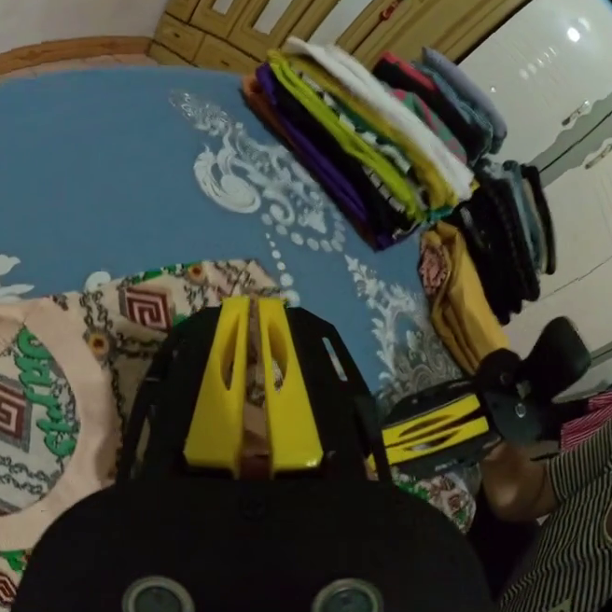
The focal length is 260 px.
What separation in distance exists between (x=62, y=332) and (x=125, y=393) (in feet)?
0.204

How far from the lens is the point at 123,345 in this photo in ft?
0.519

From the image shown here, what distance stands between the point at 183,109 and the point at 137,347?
1.234ft

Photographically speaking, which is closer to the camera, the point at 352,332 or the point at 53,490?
the point at 53,490

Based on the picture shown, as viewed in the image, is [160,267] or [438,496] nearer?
[160,267]

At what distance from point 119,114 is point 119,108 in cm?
1.6

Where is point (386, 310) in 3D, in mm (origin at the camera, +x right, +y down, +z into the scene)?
(126, 6, 403)

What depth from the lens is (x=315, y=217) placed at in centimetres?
38.7

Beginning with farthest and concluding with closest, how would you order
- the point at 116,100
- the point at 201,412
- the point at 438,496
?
the point at 438,496
the point at 116,100
the point at 201,412

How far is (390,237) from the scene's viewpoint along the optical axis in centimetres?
42.5

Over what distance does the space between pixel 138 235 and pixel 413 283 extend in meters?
0.487

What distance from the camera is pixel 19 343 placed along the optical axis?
106 millimetres

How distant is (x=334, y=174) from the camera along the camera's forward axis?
0.412 m

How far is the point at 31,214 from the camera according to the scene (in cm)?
13.4

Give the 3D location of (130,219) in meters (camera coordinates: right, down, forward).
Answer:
(-0.160, -0.083, 0.200)

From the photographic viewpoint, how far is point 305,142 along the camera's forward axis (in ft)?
1.315

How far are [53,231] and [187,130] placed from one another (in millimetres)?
244

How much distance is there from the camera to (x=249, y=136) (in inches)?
14.98

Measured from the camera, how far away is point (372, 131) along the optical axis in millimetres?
370

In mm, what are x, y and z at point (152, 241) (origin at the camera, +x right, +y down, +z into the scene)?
(-138, -61, 207)

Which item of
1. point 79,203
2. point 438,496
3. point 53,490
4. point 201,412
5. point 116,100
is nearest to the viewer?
point 201,412

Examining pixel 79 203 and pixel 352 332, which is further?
pixel 352 332

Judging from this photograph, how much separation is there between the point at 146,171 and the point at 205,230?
0.102 metres
